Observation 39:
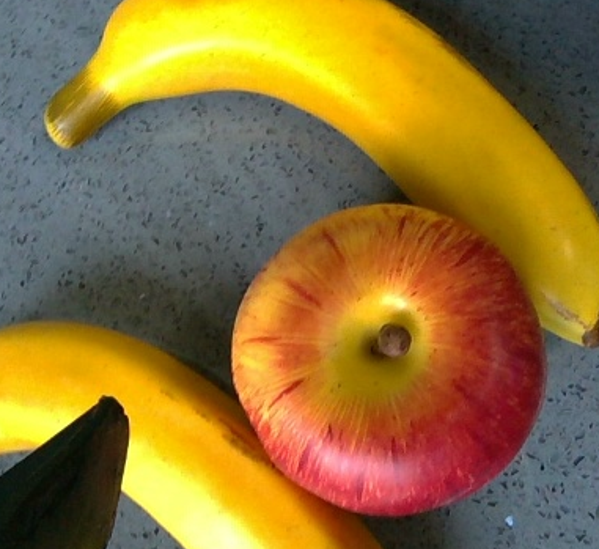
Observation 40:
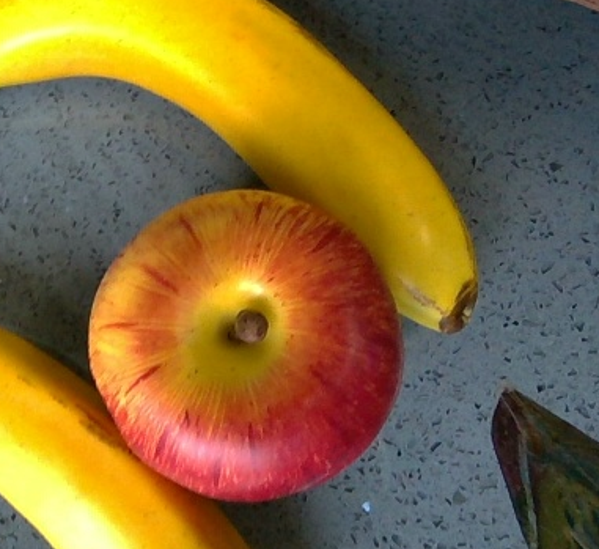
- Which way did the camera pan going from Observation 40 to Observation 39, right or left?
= left
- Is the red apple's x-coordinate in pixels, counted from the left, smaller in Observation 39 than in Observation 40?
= no
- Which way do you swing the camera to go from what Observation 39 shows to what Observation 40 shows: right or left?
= right
